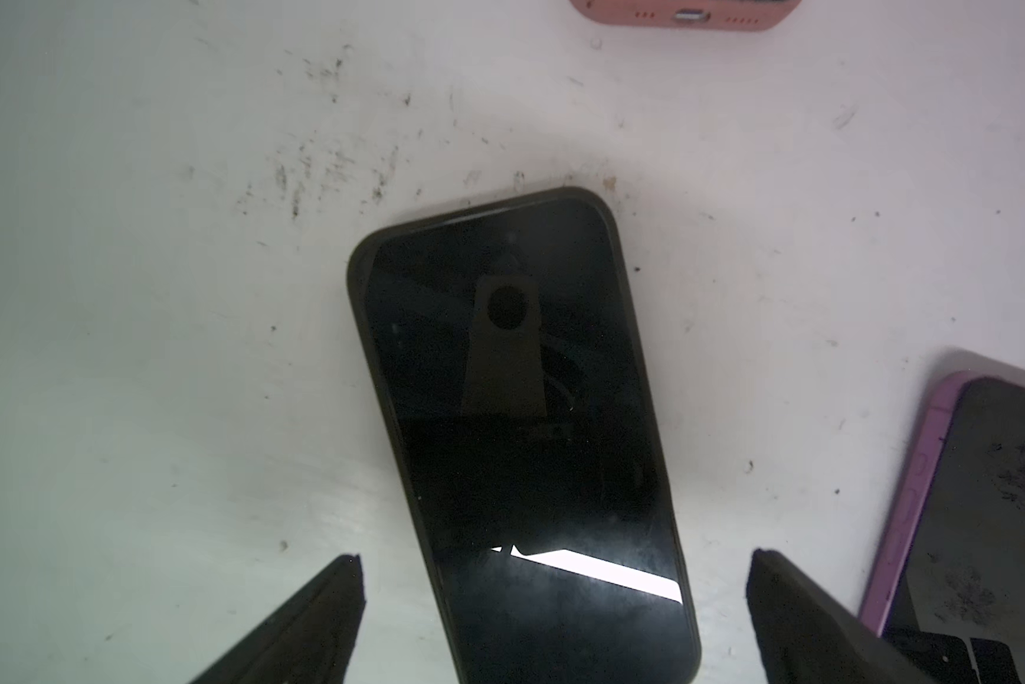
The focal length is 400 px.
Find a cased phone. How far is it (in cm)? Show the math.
Position in the image: (521, 442)
Opposite edges: (404, 490), (659, 435)
Span in the image = √((659 - 404)² + (490 - 435)²) = 261 px
Physical span ≈ 7.6 cm
Depth = focal length · physical span / span in the image = 400 · 7.6 / 261 = 11.6 cm
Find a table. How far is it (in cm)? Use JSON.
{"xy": [153, 306], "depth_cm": 10.9}
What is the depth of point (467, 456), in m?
0.114
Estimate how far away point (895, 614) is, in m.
0.141
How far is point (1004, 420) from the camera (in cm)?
13.6
